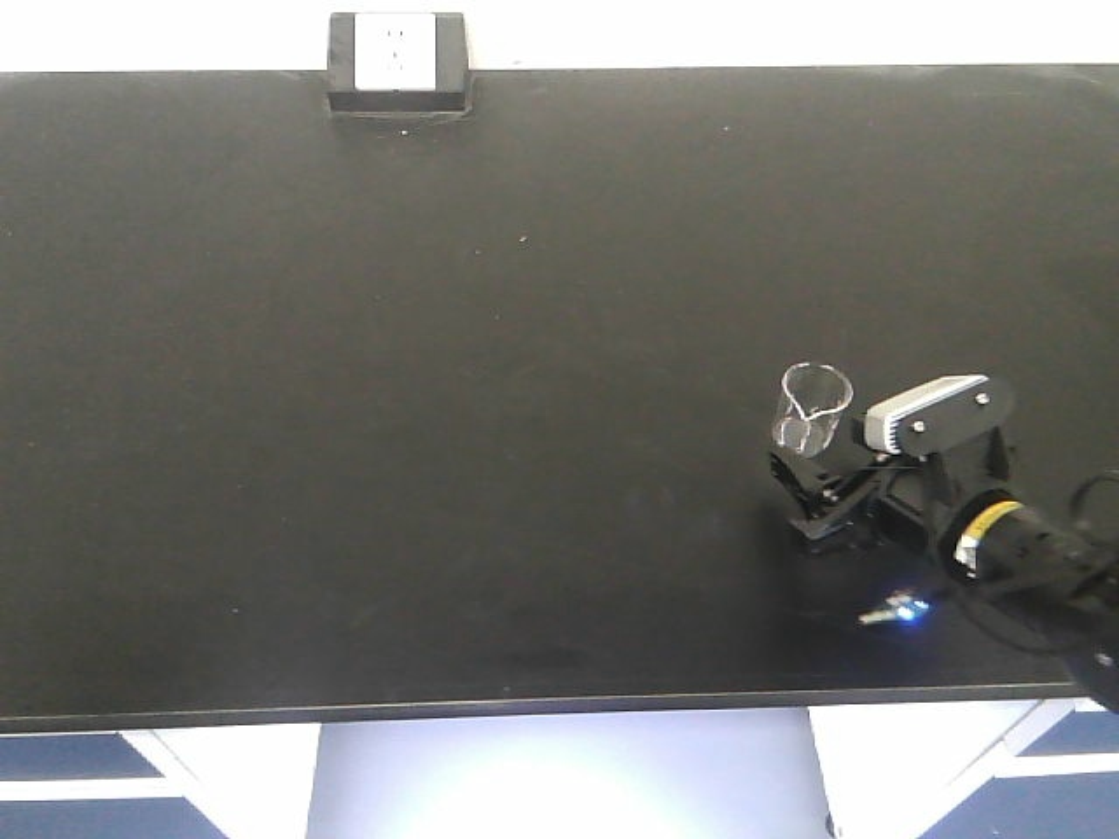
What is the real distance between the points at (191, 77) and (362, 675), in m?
0.782
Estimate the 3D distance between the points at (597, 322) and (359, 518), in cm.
26.9
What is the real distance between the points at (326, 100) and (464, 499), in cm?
56.7
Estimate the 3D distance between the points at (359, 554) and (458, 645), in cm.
10.0
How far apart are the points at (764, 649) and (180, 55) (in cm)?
91.2
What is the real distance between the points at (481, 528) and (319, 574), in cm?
11.3
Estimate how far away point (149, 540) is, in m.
0.593
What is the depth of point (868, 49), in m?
1.012
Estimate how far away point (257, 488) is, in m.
0.621
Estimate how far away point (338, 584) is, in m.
0.574
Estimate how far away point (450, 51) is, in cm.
94.3
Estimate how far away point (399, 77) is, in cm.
92.7
